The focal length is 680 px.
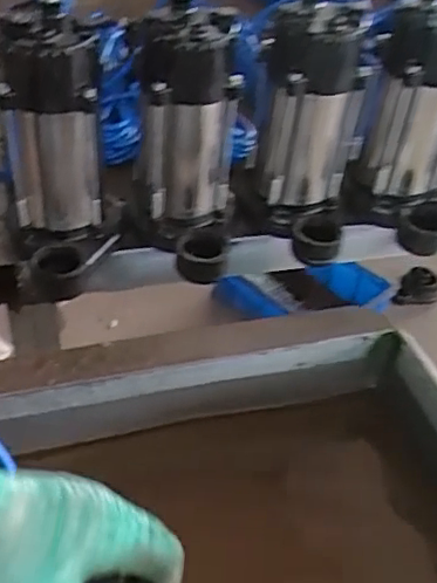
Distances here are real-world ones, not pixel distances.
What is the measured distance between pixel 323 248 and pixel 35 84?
336mm

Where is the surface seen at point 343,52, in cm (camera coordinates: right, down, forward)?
(12.0, -22.9, 65.2)

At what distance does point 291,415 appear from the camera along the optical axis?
75.3 cm

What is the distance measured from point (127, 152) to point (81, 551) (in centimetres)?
60.4

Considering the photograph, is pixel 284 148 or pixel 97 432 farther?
pixel 284 148

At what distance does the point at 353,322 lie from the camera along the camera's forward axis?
67.2 cm

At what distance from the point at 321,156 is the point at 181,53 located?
22.2 centimetres

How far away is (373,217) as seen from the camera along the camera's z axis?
2.634ft

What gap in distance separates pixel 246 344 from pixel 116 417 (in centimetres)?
14.2

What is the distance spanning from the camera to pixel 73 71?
1.962 feet

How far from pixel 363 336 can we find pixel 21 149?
1.252ft

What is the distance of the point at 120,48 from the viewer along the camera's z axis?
0.981 meters

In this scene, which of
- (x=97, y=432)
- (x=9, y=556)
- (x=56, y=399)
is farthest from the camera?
(x=97, y=432)

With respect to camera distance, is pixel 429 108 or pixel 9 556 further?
pixel 429 108

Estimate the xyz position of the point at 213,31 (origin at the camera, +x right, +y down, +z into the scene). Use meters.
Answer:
(-0.005, -0.247, 0.641)

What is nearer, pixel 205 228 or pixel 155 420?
pixel 155 420

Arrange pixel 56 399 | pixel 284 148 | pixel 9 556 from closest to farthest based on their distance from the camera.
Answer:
pixel 9 556 < pixel 56 399 < pixel 284 148

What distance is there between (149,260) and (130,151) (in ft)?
0.628

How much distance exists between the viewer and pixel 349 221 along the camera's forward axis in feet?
2.684

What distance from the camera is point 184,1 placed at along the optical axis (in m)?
0.646

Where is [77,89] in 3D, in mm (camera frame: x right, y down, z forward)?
(-126, -181, 602)

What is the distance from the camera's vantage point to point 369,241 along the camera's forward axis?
0.832 meters

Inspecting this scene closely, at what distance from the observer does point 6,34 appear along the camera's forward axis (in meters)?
0.582
